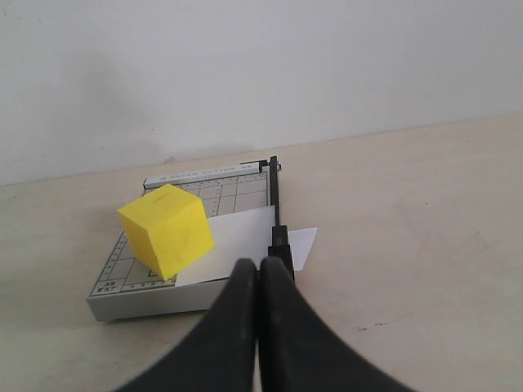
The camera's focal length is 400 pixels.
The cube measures 8 cm across.
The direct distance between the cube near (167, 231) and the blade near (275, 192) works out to 16 cm.
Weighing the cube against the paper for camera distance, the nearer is the cube.
